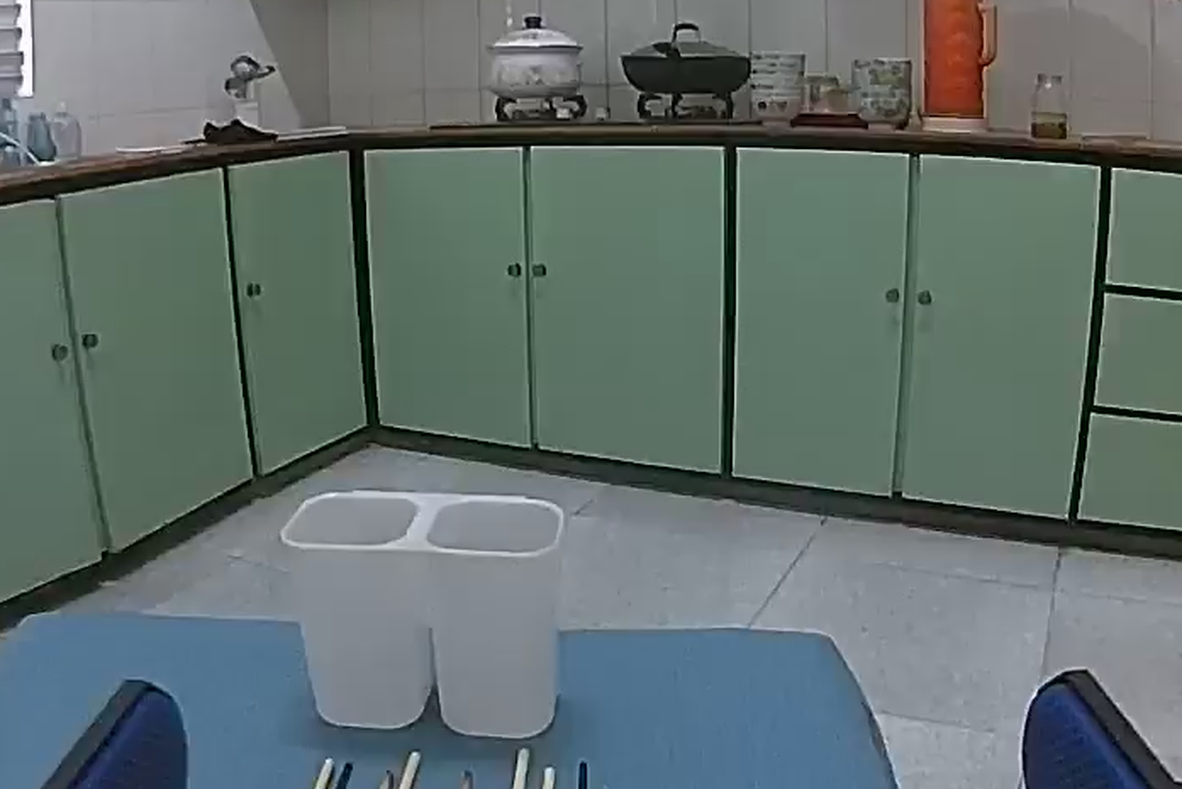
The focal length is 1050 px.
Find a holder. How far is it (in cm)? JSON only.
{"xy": [424, 611], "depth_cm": 54.7}
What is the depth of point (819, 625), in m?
1.664
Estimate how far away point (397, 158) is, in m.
2.344
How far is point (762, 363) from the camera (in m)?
2.083
